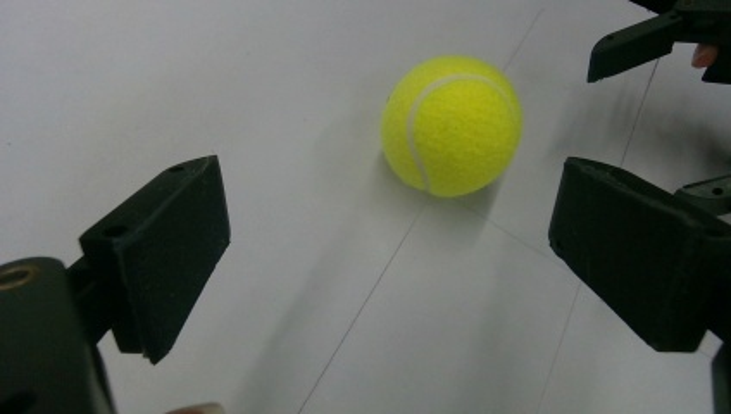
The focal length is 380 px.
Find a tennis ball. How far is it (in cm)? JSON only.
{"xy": [450, 125], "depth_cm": 15.3}
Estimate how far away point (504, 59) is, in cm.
26.0
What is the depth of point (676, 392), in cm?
18.3
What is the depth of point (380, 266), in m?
0.185
